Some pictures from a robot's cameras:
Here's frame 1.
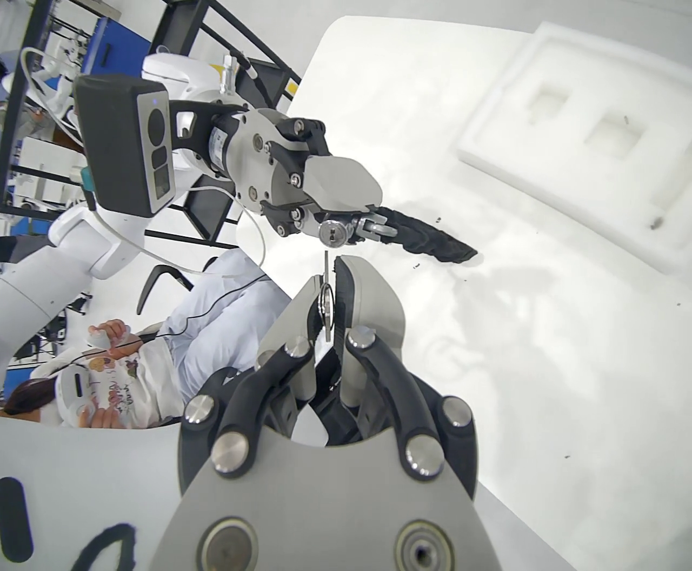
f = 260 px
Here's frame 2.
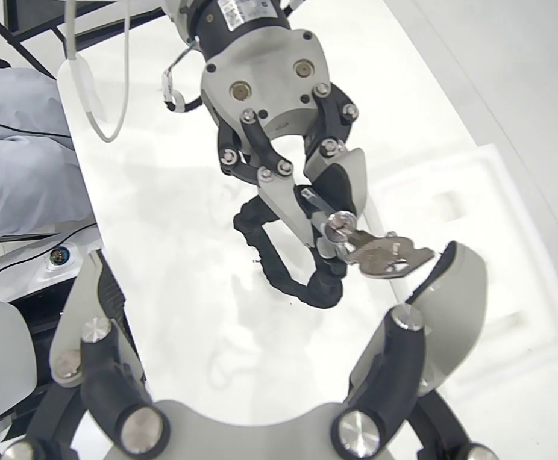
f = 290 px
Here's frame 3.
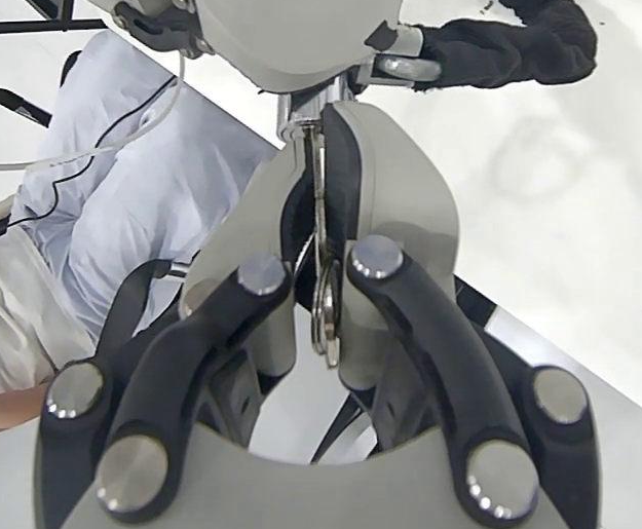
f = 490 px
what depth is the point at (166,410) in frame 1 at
The depth is 0.779 m.
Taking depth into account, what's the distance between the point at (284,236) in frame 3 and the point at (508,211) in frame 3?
Looks like 0.330 m.
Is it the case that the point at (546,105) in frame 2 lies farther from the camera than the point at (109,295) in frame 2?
Yes.
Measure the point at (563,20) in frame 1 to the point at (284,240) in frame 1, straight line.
The distance is about 1.258 m.
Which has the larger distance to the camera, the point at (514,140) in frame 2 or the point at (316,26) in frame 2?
I'd go with the point at (514,140) in frame 2.
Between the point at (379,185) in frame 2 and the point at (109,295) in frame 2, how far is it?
My estimate is 0.382 m.
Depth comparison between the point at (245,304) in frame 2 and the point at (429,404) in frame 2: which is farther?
Probably the point at (245,304) in frame 2.
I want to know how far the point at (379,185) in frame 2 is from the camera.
About 0.412 m.
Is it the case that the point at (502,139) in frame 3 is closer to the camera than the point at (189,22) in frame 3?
No.
